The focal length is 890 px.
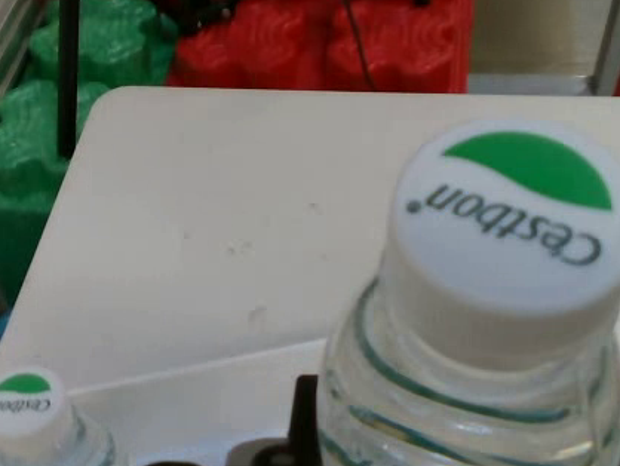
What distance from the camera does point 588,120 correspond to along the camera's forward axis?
2.339 feet

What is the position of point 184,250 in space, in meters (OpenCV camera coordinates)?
(-0.090, 0.012, 0.642)

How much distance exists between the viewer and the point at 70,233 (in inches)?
25.93

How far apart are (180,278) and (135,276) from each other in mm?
32

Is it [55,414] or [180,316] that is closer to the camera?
[55,414]

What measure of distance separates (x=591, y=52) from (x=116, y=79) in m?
1.01

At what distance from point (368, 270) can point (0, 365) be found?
25.3 centimetres

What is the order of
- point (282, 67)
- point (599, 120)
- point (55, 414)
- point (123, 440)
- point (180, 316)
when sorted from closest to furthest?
1. point (55, 414)
2. point (123, 440)
3. point (180, 316)
4. point (599, 120)
5. point (282, 67)

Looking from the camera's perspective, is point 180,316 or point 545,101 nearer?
point 180,316

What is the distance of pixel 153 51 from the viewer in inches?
37.05

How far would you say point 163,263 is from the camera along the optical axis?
0.63 metres

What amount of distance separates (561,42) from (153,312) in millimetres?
1244

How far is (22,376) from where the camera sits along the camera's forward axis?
13.42 inches

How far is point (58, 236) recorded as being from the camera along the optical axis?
0.66 meters

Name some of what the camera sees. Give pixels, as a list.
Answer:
- held bottle (490, 367)

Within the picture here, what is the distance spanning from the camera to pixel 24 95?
0.85 m

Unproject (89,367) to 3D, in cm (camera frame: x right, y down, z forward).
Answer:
(-14.3, 8.7, 57.5)

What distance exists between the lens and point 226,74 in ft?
2.89
